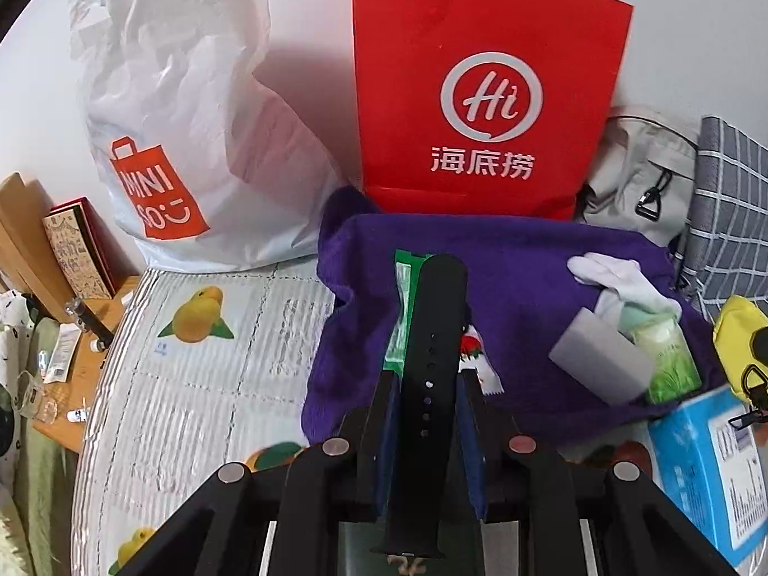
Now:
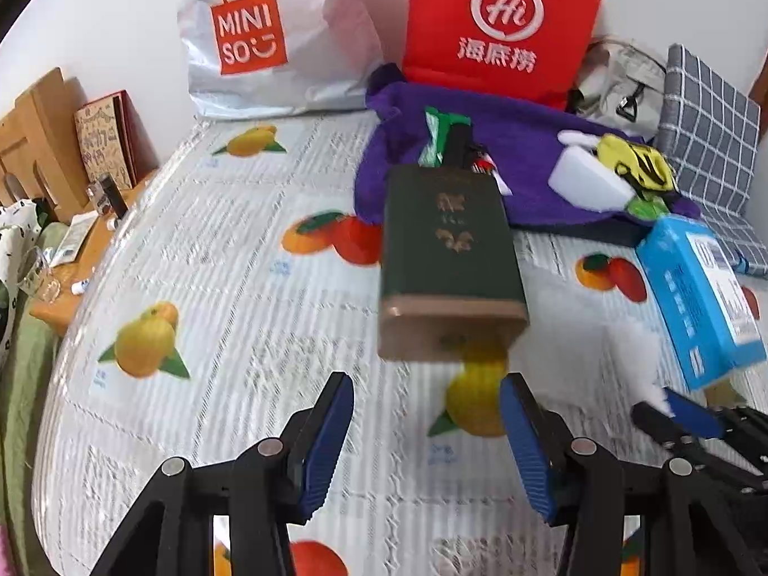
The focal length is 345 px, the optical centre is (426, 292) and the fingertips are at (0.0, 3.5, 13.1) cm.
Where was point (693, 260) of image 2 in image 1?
[709, 459]
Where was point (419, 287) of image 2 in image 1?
out of view
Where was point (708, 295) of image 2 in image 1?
[717, 501]
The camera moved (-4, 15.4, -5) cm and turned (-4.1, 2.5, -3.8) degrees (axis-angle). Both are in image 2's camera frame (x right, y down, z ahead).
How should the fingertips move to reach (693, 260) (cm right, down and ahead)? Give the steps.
Match in image 1: (709, 459)
Lens distortion: too large to triangulate
Depth ≈ 23.4 cm
Right of the camera ≈ 23.4 cm
Down from the camera ≈ -2.8 cm
From the fingertips = (right, down, depth) - fingertips = (23.4, -2.8, 23.4) - (0.0, 3.5, 13.1) = (23.4, -6.3, 10.3) cm
If I closed now, would that point be between the fingertips? no
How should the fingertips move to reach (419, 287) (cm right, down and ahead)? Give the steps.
Match in image 1: out of view, so can't triangulate
Depth ≈ 17.3 cm
Right of the camera = (x - centre x) * depth / focal length = (419 - 426) * 17.3 / 345 = -0.4 cm
Down from the camera = (y - centre y) * depth / focal length = (287 - 292) * 17.3 / 345 = -0.3 cm
From the fingertips = (right, down, depth) - fingertips = (-0.4, -0.3, 17.3) - (0.0, 3.5, 13.1) = (-0.4, -3.8, 4.2) cm
If I closed now, would that point be between the fingertips? no
